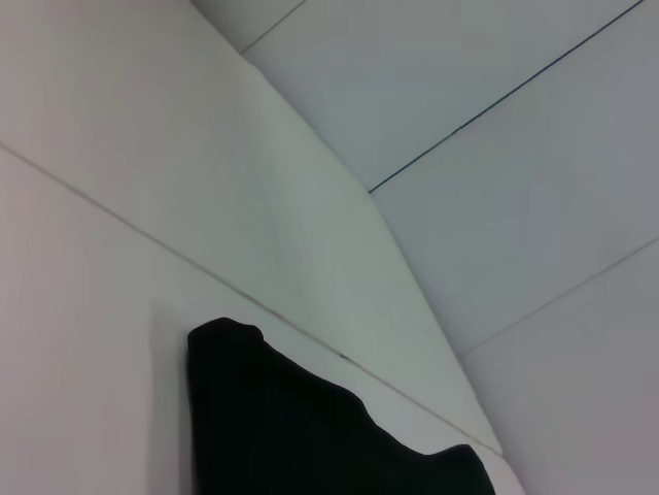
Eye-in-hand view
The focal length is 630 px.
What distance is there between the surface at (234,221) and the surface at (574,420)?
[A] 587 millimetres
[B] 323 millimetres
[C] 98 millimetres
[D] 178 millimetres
[A] 587 millimetres
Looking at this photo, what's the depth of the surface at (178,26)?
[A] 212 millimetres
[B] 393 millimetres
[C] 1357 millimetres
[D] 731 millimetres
[D] 731 millimetres
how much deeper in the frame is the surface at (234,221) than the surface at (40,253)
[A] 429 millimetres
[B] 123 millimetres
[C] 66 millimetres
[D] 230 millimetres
[D] 230 millimetres
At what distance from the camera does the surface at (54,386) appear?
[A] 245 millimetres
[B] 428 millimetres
[A] 245 millimetres
